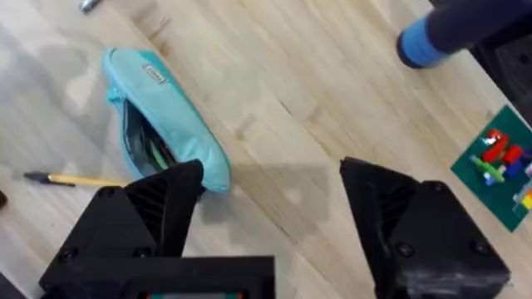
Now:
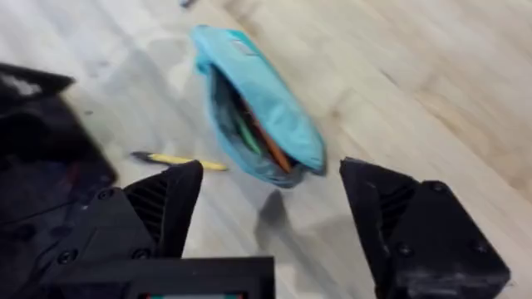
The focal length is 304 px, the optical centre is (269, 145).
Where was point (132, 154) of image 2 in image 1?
[24, 176]
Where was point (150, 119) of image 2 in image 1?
[47, 135]
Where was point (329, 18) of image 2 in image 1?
[237, 47]
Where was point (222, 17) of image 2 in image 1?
[128, 30]
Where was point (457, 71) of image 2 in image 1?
[335, 106]
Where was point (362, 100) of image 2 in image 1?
[263, 125]
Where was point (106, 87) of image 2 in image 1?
out of view
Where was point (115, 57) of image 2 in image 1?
out of view
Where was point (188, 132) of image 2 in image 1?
[94, 150]
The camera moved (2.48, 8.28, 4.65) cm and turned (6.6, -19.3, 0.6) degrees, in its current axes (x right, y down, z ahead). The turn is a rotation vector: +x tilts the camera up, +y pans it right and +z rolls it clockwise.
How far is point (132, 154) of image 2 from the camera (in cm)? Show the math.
In image 1: (24, 176)
Lens distortion: small
With the camera's turn undone = (24, 176) rotated by (-6.6, 19.3, -0.6) degrees = (159, 205)
Shift in y = 205 - 154 = 51 px
Pixels from centre = 205 - 145 = 60 px
Depth = (focal length · move down - pixels from centre · move ahead) / shift = (304 · 8.28 - 60 · 4.65) / 51 = (2517.12 - 279) / 51 = 2238.12 / 51 = 43.9 cm
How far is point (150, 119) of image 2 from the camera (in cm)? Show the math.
In image 1: (47, 135)
Lens distortion: small
With the camera's turn undone = (47, 135) rotated by (-6.6, 19.3, -0.6) degrees = (177, 171)
Shift in y = 171 - 119 = 52 px
Pixels from centre = 171 - 145 = 26 px
Depth = (focal length · move down - pixels from centre · move ahead) / shift = (304 · 8.28 - 26 · 4.65) / 52 = (2517.12 - 120.9) / 52 = 2396.22 / 52 = 46.1 cm
